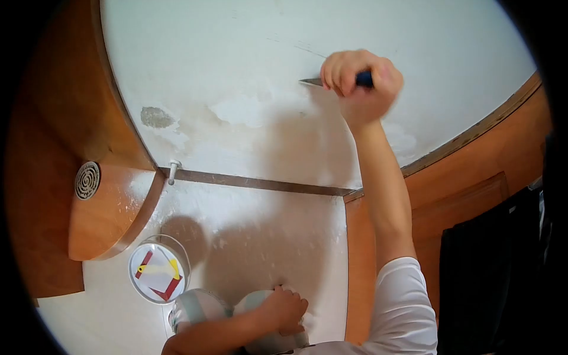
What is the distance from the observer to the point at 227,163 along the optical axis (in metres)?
0.524

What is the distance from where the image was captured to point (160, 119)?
301mm

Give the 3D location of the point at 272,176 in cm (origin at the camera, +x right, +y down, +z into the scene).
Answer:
(-2.6, -0.1, 62.2)

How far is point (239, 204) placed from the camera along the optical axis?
66.5 centimetres

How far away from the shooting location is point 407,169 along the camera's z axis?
51.1 centimetres

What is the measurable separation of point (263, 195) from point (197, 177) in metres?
0.263

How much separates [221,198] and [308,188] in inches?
13.51

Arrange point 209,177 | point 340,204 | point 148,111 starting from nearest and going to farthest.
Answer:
1. point 148,111
2. point 209,177
3. point 340,204

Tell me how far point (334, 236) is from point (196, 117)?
70.9 centimetres

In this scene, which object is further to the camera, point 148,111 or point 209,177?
point 209,177

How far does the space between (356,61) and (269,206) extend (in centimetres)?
63.4

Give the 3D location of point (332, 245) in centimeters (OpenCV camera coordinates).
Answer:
(22.6, 30.0, 73.6)

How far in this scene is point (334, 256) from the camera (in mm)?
728

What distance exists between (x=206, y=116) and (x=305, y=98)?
18.5 centimetres

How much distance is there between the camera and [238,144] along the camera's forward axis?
426mm

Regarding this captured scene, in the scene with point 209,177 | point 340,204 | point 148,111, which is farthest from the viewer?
point 340,204

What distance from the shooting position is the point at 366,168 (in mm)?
215

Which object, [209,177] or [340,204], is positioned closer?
[209,177]

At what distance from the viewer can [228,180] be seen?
64.3 cm

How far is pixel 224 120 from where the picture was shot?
33.2 cm

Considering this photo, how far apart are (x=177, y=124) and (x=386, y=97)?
0.367 metres

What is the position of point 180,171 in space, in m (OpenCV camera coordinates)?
(-0.362, -0.018, 0.583)
